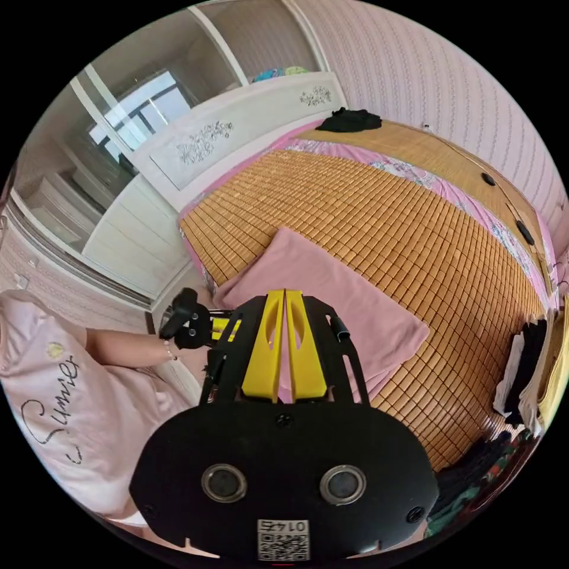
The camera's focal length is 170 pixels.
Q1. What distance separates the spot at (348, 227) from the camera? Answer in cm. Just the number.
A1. 52

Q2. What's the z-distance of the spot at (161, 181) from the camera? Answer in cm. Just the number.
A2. 83

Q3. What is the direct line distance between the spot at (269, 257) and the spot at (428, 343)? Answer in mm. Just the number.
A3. 499

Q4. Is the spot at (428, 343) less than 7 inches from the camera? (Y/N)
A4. N

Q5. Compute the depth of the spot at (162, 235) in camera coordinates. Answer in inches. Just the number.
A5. 47

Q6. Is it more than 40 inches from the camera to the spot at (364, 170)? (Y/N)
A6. N

